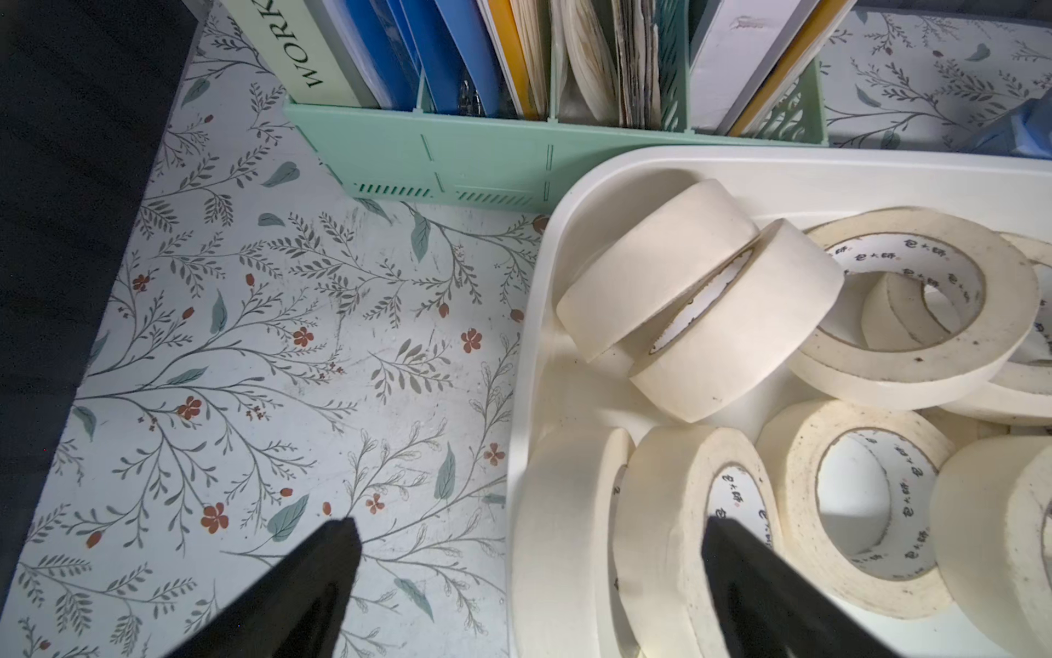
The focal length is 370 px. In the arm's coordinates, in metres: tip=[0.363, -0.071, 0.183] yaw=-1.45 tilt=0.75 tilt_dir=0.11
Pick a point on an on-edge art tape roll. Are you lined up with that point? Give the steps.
On-edge art tape roll: pixel (692, 234)
Going straight down, the gripper lands at: (524, 496)
Error right in the image: about 0.077 m
Error up in the image: about 0.106 m
Image right, in the arm's axes = (cos(yaw), sin(yaw)) = (cos(-1.45), sin(-1.45)) = (0.121, -0.993)
Image up, in the arm's axes = (-sin(yaw), cos(yaw)) = (0.993, 0.121)
Move = error right * image right + error up * image up = 0.077 * (0.121, -0.993) + 0.106 * (0.993, 0.121) = (0.115, -0.064) m
Goal = tip + move = (0.363, -0.071) + (0.115, -0.064) = (0.478, -0.135) m
Distance to move = sqrt(0.115^2 + (-0.064)^2) = 0.132 m
Lined up (within 0.02 m)? 0.132 >= 0.02, so no
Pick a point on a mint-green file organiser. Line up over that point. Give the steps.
Mint-green file organiser: pixel (422, 156)
Going straight down, the gripper lands at: (524, 496)
Error right in the image: about -0.067 m
Error up in the image: about 0.194 m
Image right, in the arm's axes = (cos(yaw), sin(yaw)) = (cos(-1.45), sin(-1.45)) = (0.121, -0.993)
Image up, in the arm's axes = (-sin(yaw), cos(yaw)) = (0.993, 0.121)
Move = error right * image right + error up * image up = -0.067 * (0.121, -0.993) + 0.194 * (0.993, 0.121) = (0.185, 0.090) m
Goal = tip + move = (0.363, -0.071) + (0.185, 0.090) = (0.548, 0.019) m
Distance to move = sqrt(0.185^2 + 0.090^2) = 0.206 m
Lined up before moving (within 0.02 m)? 0.206 >= 0.02, so no
